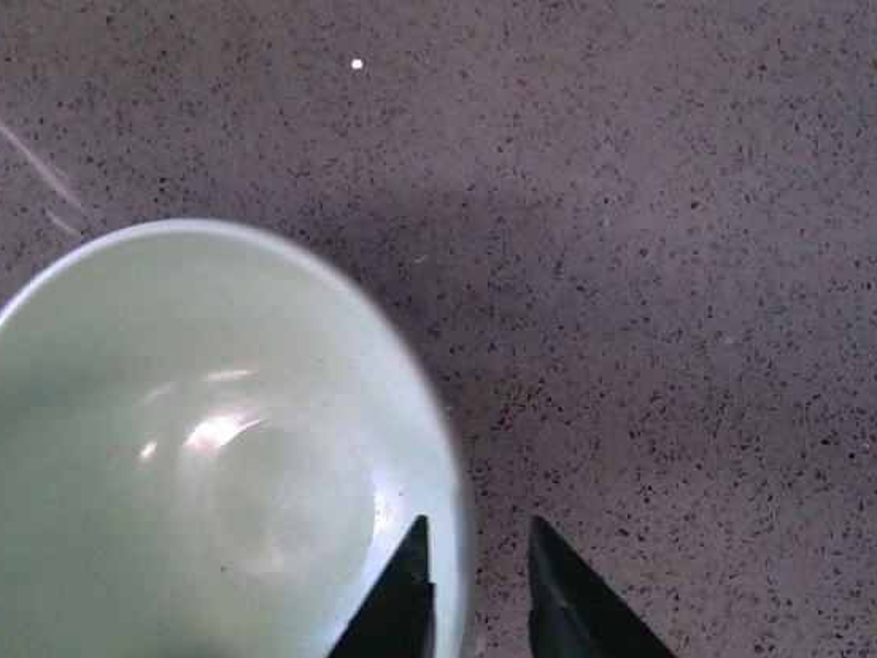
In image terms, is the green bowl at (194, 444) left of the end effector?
Yes
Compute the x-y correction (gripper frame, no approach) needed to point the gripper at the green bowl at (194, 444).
Left 7.3 cm, then down 3.8 cm
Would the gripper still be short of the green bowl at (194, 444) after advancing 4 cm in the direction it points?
Yes
